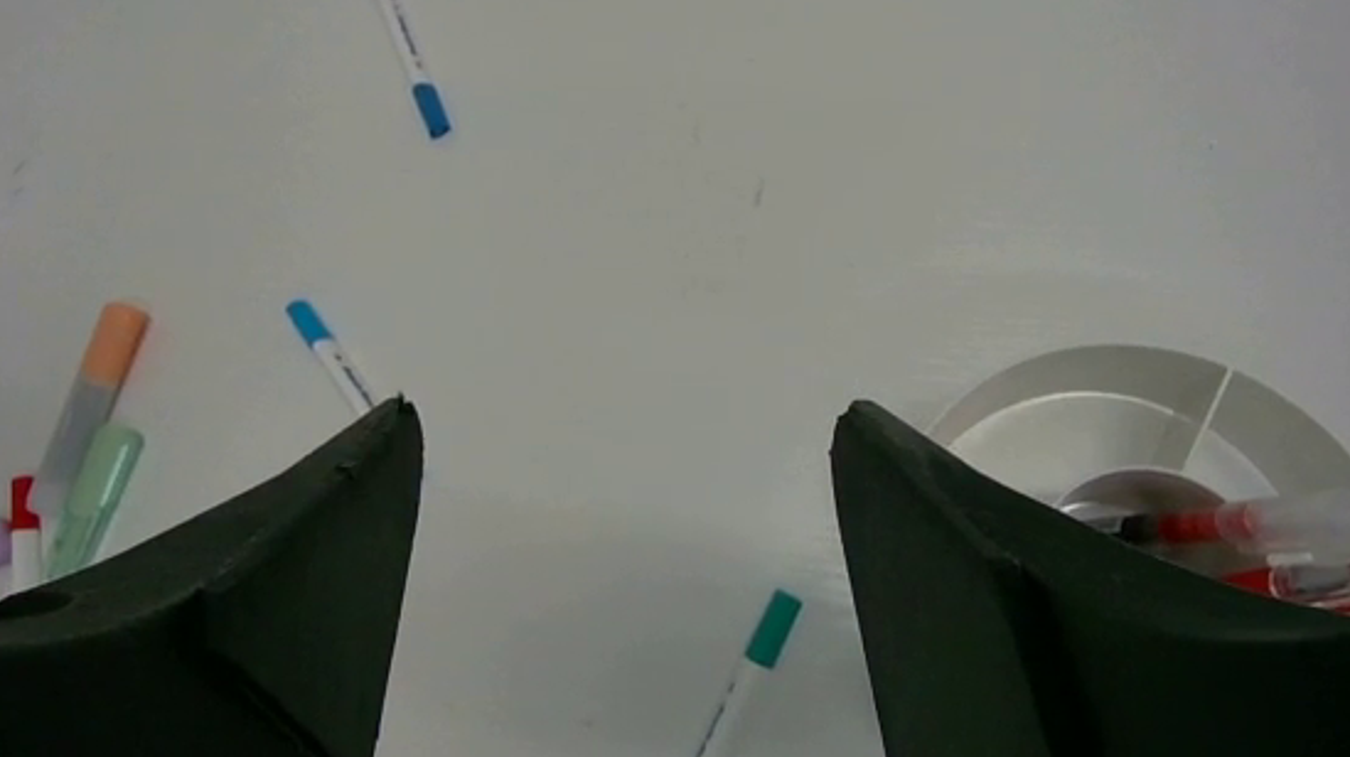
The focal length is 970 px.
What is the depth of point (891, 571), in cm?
11.6
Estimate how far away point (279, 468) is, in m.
0.49
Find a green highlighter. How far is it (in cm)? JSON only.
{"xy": [99, 482], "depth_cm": 50.3}
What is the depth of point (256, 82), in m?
0.57
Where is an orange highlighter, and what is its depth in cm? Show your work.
Location: (121, 323)
Edge pixels: (41, 514), (130, 306)
Size in the image = sqrt((130 - 41)^2 + (514 - 306)^2) = 226 px
Physical size: about 12.0 cm
Depth = focal length * physical size / size in the image = 970 * 12.0 / 226 = 51.5 cm
